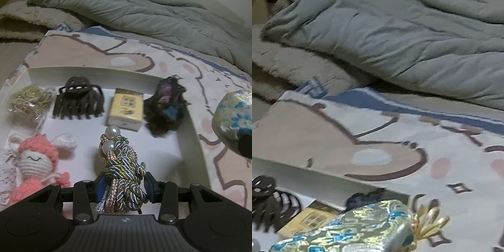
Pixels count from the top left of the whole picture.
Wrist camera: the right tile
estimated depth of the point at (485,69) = 26.5 inches
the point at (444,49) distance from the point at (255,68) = 19.7 inches
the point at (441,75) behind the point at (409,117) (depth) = 5.2 inches
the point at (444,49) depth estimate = 28.1 inches
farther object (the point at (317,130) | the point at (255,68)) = the point at (255,68)
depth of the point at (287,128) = 22.0 inches
